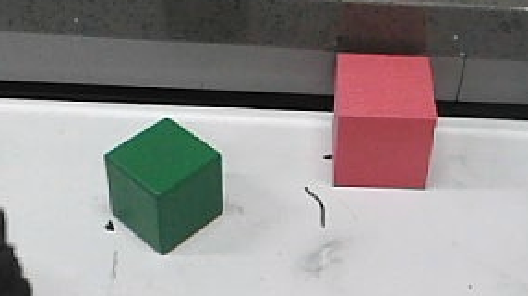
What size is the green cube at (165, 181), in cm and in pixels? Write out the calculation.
True size: about 7.2 cm
Opposite edges: (116, 217), (212, 148)
Apparent size = sqrt((212 - 116)^2 + (217 - 148)^2) = 118 px
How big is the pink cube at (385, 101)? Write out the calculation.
True size: about 8.1 cm
Opposite edges: (385, 56), (385, 185)
Apparent size = 185 - 56 = 129 px
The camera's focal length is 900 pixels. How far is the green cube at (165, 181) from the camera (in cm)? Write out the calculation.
Depth = focal length * true size / apparent size = 900 * 7.2 / 118 = 54.9 cm
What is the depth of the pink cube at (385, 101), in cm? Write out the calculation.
Depth = focal length * true size / apparent size = 900 * 8.1 / 129 = 56.5 cm
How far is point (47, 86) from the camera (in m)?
0.630
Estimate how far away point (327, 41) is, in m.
0.589
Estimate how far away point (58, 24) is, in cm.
58.6
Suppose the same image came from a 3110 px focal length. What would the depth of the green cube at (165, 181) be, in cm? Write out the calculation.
Depth = focal length * true size / apparent size = 3110 * 7.2 / 118 = 189.8 cm
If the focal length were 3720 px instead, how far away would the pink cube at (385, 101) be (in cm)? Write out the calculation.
Depth = focal length * true size / apparent size = 3720 * 8.1 / 129 = 233.6 cm
